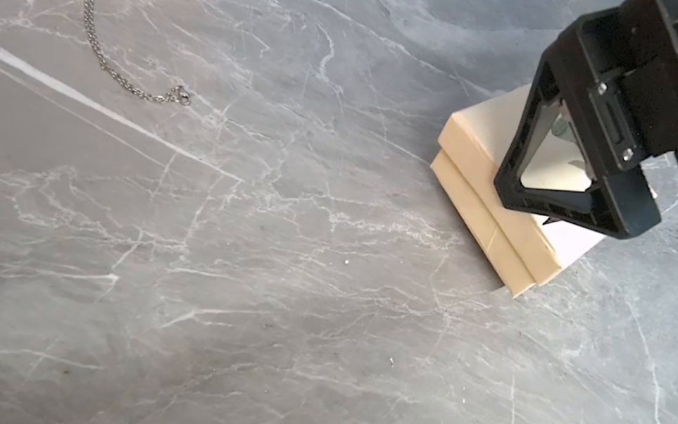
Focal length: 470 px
Can you see whether the surface at x=470, y=310 or the surface at x=664, y=250 is farther from the camera? The surface at x=664, y=250.
Camera-to-surface at x=512, y=282 range, in cm? Approx. 23.8 cm.
Answer this for the image: the surface at x=122, y=95 closer to the camera than the surface at x=189, y=395? No.
How far does the camera sit from the surface at x=331, y=315, in cm? Approx. 23.2 cm.
